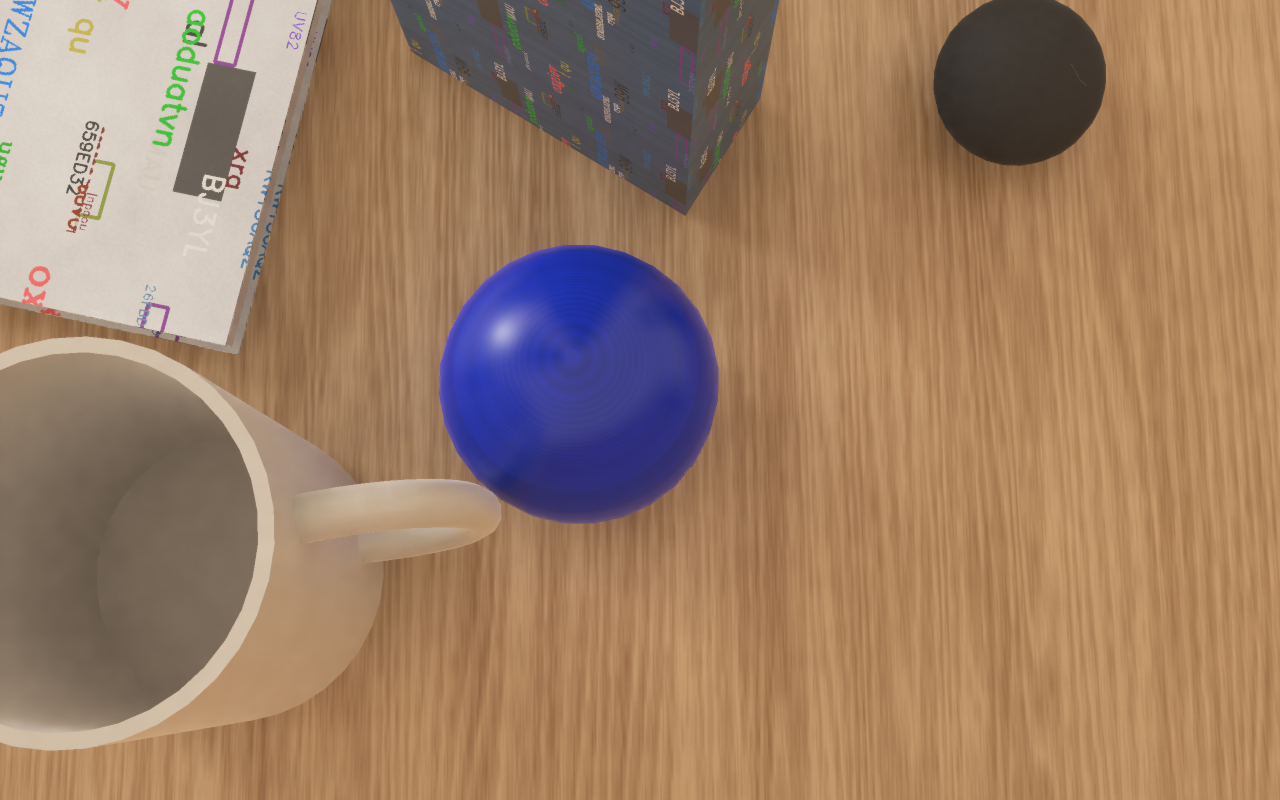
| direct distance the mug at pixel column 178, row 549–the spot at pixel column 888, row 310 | 194 millimeters |
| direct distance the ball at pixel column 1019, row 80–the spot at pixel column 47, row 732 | 259 millimeters |
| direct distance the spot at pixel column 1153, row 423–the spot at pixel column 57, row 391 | 266 millimeters |
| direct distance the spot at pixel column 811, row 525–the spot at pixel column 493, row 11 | 151 millimeters |
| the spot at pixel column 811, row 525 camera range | 390 millimeters |
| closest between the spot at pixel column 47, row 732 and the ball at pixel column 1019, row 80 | The spot at pixel column 47, row 732 |
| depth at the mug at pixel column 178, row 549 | 387 millimeters |
